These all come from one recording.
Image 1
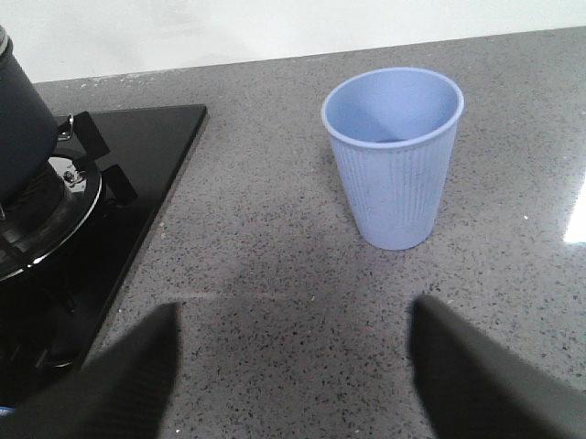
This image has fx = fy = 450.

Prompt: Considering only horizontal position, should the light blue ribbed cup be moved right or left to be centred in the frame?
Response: Left.

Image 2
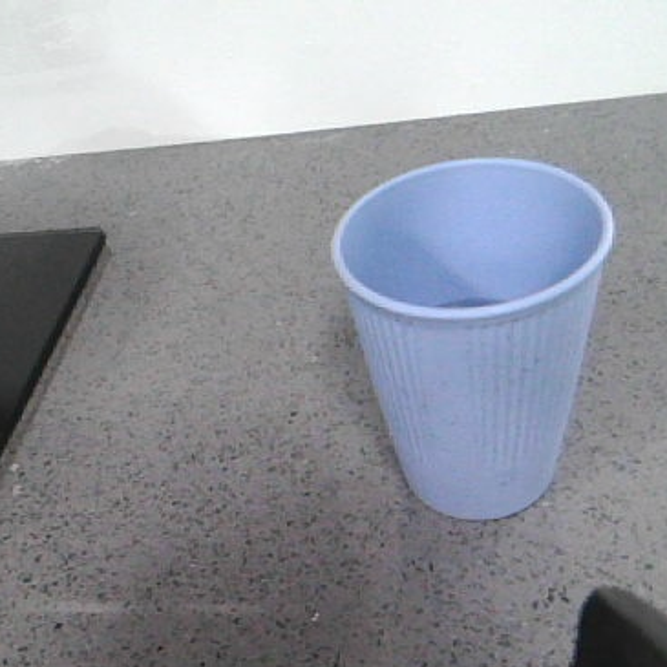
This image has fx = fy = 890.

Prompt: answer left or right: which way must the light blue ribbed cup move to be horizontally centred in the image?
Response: Left.

